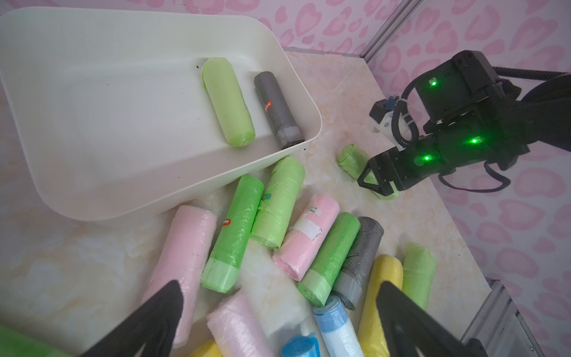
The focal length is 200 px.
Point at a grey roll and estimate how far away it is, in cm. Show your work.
Pixel: (286, 130)
Opposite edges: (259, 73), (293, 145)
Span in the image = √((293 - 259)² + (145 - 73)²) = 80 px
True span ≈ 14.8 cm
Distance from the camera = focal length × true span / span in the image = 200 × 14.8 / 80 = 37.0 cm
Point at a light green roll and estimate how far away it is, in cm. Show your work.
Pixel: (219, 76)
Opposite edges: (211, 58), (245, 145)
Span in the image = √((245 - 211)² + (145 - 58)²) = 93 px
True span ≈ 15.1 cm
Distance from the camera = focal length × true span / span in the image = 200 × 15.1 / 93 = 32.5 cm
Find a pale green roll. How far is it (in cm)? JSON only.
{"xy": [419, 267], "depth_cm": 36.4}
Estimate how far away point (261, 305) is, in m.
0.280
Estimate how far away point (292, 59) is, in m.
0.503
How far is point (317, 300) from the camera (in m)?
0.279
